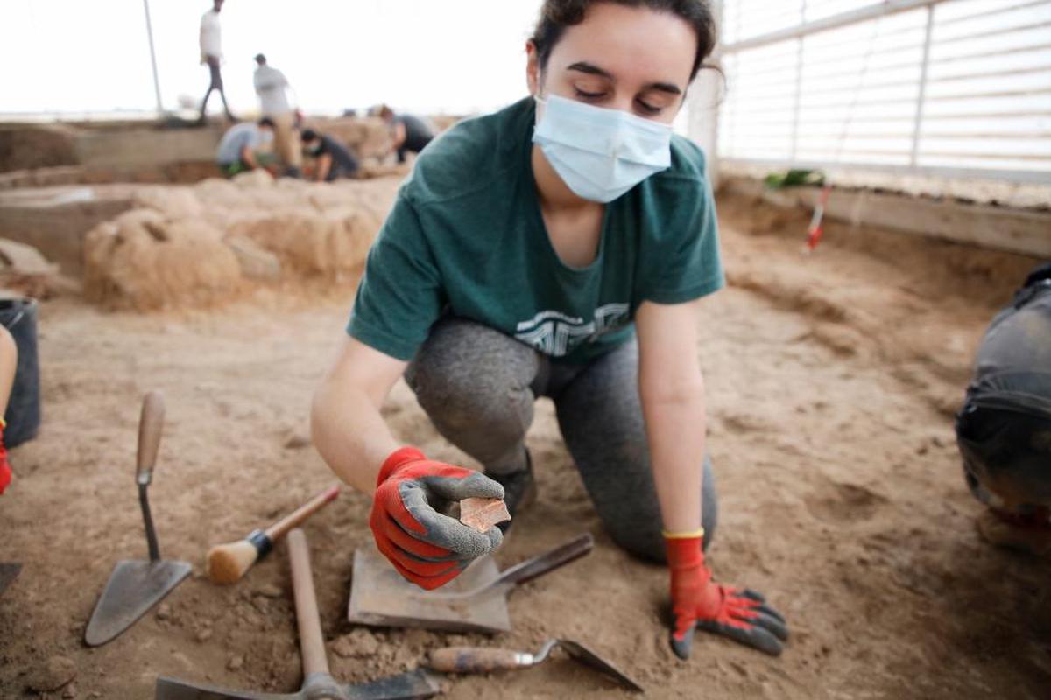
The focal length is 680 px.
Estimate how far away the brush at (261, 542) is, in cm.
139.5
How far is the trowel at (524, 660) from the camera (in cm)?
118.4
